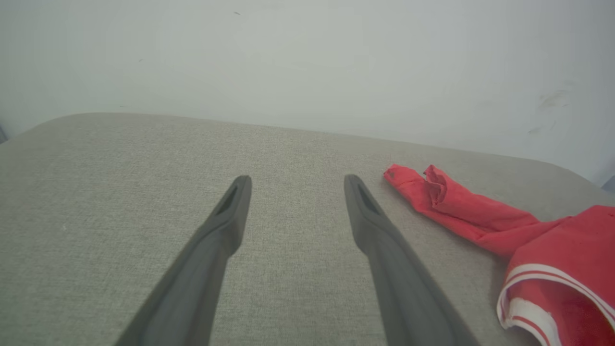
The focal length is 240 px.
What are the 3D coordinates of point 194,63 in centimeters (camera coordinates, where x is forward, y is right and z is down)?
(51.1, -24.4, -22.4)

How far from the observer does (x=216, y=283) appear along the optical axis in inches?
2.66

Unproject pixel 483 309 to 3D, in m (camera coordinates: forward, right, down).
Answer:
(0.190, 0.149, 0.122)

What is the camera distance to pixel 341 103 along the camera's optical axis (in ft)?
1.913

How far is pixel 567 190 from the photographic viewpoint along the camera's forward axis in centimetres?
40.2

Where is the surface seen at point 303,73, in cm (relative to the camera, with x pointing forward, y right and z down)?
(53.7, -0.7, -21.1)

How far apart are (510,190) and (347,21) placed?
43.2cm

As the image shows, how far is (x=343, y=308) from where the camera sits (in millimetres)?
176

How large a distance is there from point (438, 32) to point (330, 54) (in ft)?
0.810

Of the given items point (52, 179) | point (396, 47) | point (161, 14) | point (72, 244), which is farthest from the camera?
point (396, 47)

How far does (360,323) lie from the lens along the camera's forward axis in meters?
0.169

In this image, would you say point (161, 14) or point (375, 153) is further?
point (161, 14)

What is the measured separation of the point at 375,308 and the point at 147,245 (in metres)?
0.191

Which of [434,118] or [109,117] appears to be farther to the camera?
[434,118]

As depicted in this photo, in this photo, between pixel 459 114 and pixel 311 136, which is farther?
pixel 459 114

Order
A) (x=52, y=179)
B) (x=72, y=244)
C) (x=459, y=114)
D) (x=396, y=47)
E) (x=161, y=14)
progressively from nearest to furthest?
(x=72, y=244)
(x=52, y=179)
(x=161, y=14)
(x=396, y=47)
(x=459, y=114)

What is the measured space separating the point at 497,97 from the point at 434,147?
33.3cm

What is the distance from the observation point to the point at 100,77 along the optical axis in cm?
51.0

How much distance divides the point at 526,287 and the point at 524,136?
718 mm

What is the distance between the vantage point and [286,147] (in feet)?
1.190

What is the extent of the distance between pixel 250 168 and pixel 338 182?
0.113 meters

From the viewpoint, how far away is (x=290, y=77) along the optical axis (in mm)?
541

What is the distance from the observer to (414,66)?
0.549 meters
